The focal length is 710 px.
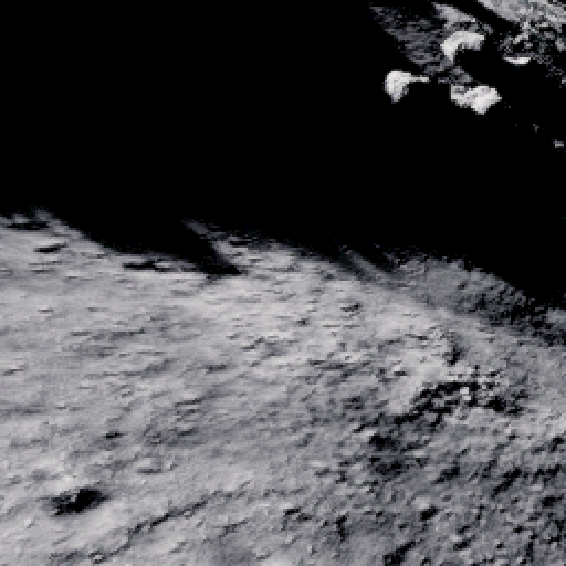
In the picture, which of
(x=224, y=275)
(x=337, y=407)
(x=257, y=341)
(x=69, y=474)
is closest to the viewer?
(x=69, y=474)

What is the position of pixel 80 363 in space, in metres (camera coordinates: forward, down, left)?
(14.15, 1.40, 3.48)

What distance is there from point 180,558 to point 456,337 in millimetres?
12272

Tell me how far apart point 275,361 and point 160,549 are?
576 centimetres

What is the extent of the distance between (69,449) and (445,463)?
294 inches

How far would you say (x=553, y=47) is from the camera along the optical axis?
1676 inches

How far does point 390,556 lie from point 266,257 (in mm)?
10193

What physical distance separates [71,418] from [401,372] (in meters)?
8.10

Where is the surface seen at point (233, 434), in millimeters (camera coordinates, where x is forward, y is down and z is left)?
(13758, 2726, 755)

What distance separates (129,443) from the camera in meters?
12.8

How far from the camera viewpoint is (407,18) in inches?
1603

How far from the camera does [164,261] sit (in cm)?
1842

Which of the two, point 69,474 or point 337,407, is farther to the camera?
point 337,407

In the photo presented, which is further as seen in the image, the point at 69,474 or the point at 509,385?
the point at 509,385

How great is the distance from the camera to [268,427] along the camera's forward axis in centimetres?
1423

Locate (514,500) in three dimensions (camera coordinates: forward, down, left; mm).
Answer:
(14998, 4685, -5049)

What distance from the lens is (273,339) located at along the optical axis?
1706cm

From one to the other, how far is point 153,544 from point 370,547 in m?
3.57

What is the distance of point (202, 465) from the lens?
1284 centimetres

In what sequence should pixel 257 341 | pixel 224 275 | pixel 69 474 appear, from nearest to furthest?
pixel 69 474 → pixel 257 341 → pixel 224 275

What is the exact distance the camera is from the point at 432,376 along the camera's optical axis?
18.3m

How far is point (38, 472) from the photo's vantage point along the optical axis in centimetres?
1173

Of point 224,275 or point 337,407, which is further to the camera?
point 224,275
